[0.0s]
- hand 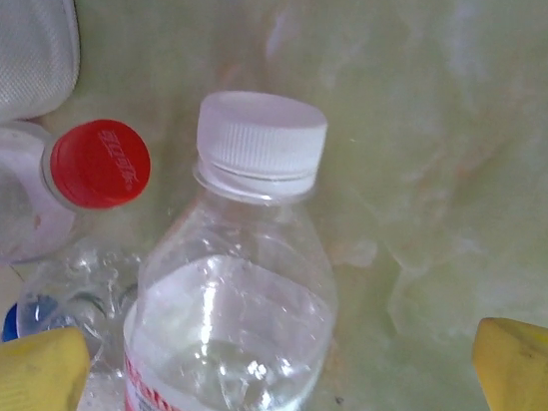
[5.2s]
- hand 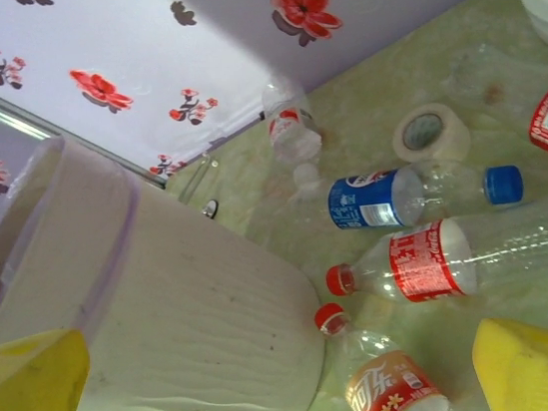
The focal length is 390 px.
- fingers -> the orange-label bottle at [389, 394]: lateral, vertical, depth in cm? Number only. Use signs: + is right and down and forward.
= 8.3, 17.7, 12.2
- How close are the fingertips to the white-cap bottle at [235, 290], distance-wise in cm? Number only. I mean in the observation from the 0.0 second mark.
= 1.7
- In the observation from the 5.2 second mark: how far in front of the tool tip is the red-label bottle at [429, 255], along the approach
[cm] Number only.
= 18.1
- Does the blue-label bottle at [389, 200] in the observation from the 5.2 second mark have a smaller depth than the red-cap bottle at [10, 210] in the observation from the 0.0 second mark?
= No
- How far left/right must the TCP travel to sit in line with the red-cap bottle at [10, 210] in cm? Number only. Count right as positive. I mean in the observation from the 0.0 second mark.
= -11.0
